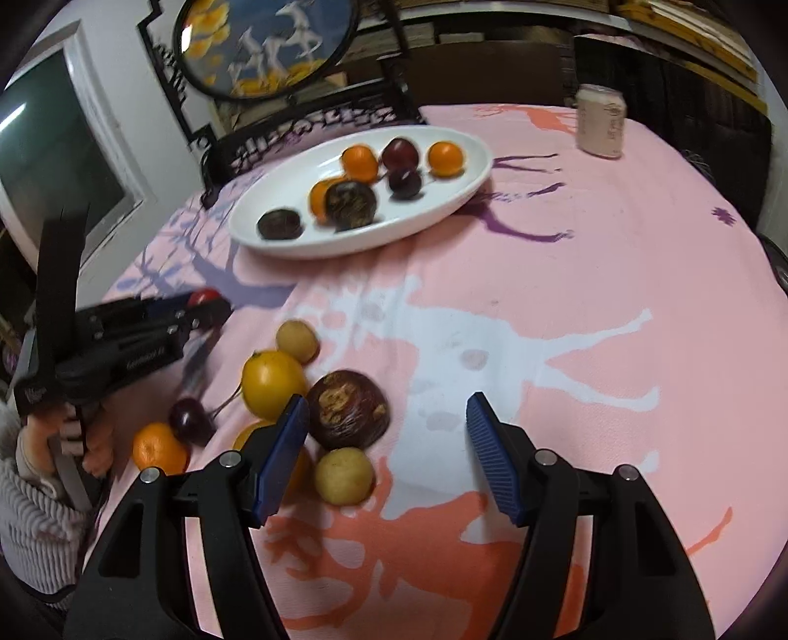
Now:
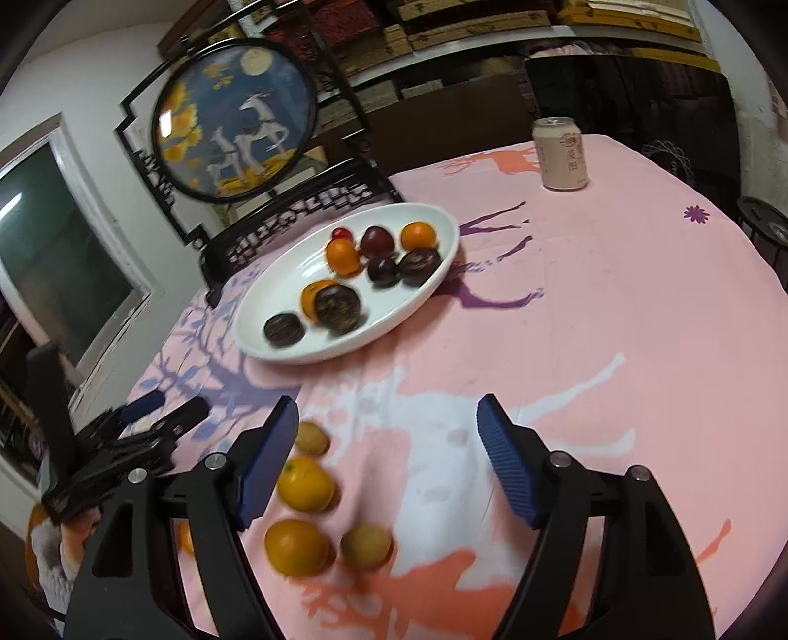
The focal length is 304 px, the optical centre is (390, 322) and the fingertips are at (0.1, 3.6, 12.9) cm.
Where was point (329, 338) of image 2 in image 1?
[334, 238]
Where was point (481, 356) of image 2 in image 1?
[505, 280]
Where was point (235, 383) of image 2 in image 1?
[220, 280]
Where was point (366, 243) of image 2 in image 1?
[388, 153]
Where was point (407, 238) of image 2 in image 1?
[434, 156]
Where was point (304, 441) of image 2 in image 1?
[288, 343]
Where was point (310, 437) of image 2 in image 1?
[296, 339]
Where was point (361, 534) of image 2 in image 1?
[347, 462]
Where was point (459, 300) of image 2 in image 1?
[484, 223]
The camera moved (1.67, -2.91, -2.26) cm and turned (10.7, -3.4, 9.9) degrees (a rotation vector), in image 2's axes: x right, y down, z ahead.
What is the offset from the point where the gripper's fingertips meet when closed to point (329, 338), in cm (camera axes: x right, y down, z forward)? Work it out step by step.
Match in image 1: (334, 238)
Lens distortion: too large to triangulate
Estimated depth ≈ 26.2 cm
Right of the camera = (x - centre x) × depth / focal length = (329 - 390) × 26.2 / 304 = -5.3 cm
Down from the camera = (y - centre y) × depth / focal length = (338 - 322) × 26.2 / 304 = 1.4 cm
Offset = (right, down, depth) - fingertips = (-5.3, 1.4, 26.2) - (0.1, 3.6, 12.9) = (-5.4, -2.2, 13.3) cm
Would closing now pinch that exact spot? no
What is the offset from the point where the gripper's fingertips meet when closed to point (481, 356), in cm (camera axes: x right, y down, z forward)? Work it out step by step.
Match in image 1: (505, 280)
Lens distortion: too large to triangulate
Estimated depth ≈ 19.6 cm
Right of the camera ≈ 6.2 cm
Down from the camera ≈ 2.3 cm
Offset = (right, down, depth) - fingertips = (6.2, 2.3, 19.6) - (0.1, 3.6, 12.9) = (6.1, -1.3, 6.7) cm
Would closing now pinch that exact spot? no
